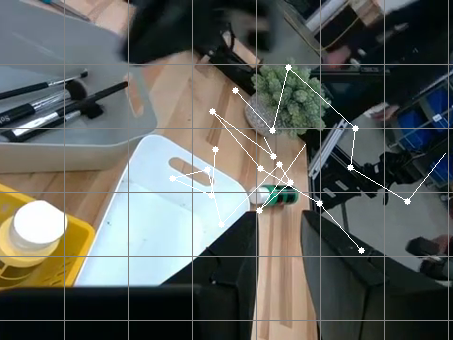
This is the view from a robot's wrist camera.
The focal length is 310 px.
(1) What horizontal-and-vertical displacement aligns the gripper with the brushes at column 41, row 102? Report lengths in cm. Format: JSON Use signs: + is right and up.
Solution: {"right_cm": -23, "up_cm": 2}
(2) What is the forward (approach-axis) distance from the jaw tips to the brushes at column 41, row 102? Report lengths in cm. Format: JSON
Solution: {"value_cm": 22}
